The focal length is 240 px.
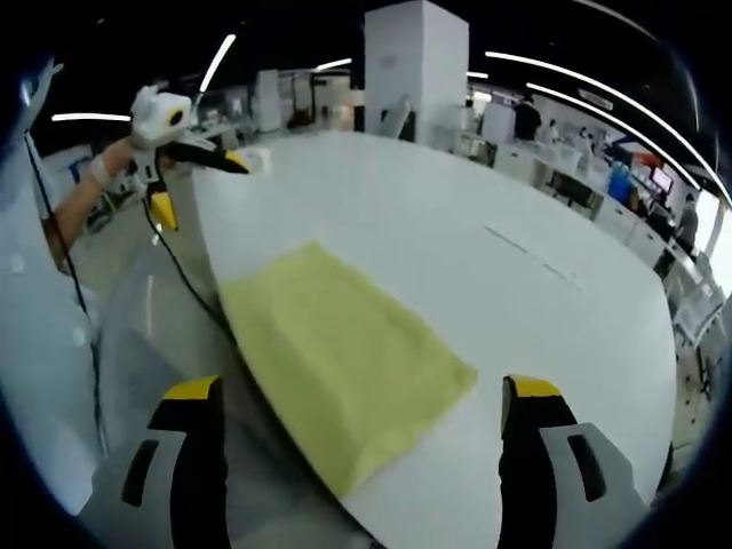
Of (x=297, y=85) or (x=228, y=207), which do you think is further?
(x=297, y=85)

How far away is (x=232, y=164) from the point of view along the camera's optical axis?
0.290 m

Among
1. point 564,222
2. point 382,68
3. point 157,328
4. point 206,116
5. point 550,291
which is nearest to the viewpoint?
point 157,328

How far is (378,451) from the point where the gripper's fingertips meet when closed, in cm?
12.9

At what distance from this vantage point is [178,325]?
0.312m

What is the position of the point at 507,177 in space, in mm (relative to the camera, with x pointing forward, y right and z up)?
(906, 668, 451)

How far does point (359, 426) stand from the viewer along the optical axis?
20.9 cm

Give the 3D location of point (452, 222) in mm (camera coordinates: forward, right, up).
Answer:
(549, 218, 129)

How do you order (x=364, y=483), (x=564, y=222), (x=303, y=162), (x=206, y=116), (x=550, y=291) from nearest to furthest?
(x=364, y=483), (x=550, y=291), (x=564, y=222), (x=303, y=162), (x=206, y=116)

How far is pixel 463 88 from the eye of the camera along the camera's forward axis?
2.337 m

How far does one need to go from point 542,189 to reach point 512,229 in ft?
8.399

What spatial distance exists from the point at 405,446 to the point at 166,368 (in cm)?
33.6

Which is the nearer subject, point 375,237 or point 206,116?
point 375,237

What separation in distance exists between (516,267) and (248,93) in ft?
19.813

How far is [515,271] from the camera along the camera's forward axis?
41.5 cm

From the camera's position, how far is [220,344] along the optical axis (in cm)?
29.5

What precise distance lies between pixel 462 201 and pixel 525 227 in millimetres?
201

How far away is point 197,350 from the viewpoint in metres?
0.283

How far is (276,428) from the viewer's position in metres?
0.218

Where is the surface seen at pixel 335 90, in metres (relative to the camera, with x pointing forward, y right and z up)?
(4.343, -0.592, 4.220)

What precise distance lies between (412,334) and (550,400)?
24.2cm

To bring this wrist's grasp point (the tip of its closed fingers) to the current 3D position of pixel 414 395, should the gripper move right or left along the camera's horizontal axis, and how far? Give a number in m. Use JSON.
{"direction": "right", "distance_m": 0.048}

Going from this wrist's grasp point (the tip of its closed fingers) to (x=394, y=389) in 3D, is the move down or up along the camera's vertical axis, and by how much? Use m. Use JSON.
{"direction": "down", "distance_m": 0.071}

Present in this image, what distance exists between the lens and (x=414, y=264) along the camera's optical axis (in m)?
0.427

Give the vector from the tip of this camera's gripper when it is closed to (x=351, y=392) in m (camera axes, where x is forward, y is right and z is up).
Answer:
(0.115, -0.022, -0.071)

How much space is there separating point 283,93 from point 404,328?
598.7cm

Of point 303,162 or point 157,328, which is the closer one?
point 157,328
